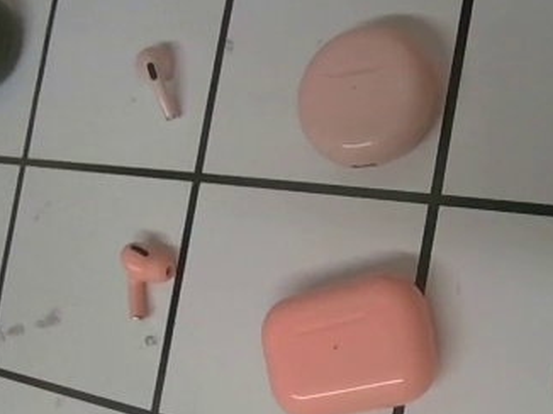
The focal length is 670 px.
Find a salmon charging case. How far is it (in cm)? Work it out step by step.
Pixel: (350, 348)
Endpoints: (267, 364), (432, 331)
Size in pixels = √((432 - 267)² + (364 - 331)²) = 168 px
Physical size ≈ 5.8 cm
Depth = focal length · physical size / size in pixels = 670 · 5.8 / 168 = 23.1 cm
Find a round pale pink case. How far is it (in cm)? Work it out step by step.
Pixel: (368, 87)
Endpoints: (301, 118), (433, 74)
Size in pixels = √((433 - 301)² + (118 - 74)²) = 139 px
Physical size ≈ 4.8 cm
Depth = focal length · physical size / size in pixels = 670 · 4.8 / 139 = 23.1 cm
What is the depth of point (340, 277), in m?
0.247
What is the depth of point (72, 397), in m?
0.293
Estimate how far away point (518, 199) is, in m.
0.223
